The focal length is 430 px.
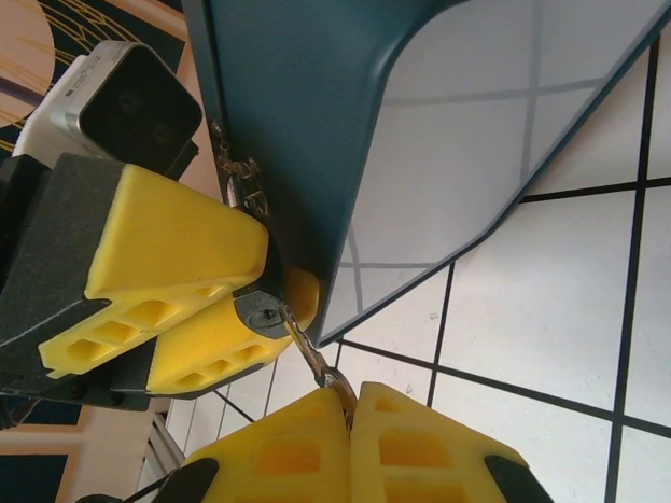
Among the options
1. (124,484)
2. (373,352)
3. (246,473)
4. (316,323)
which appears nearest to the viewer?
(246,473)

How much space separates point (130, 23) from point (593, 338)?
78.7 centimetres

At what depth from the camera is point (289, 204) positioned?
12.4cm

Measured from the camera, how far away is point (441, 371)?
24.7cm

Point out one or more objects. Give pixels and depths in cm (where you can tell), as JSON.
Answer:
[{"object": "key", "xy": [316, 357]}, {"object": "padlock", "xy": [263, 311], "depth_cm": 11.3}]

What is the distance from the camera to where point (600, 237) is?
0.19 metres

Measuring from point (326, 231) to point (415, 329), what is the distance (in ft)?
0.58

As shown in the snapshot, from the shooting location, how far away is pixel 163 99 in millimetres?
167

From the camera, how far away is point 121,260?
9.2cm

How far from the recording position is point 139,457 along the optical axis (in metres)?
0.70

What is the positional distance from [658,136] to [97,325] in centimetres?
22.4

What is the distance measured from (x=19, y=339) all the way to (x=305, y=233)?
7.4cm

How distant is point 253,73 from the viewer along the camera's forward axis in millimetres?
105

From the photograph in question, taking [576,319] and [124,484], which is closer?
[576,319]

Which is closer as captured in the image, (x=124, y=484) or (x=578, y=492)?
(x=578, y=492)

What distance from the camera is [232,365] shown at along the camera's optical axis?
0.14m

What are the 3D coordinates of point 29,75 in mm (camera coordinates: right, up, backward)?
(-445, 255, -617)

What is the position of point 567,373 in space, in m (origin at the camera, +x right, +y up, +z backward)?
(0.105, -0.055, -0.190)
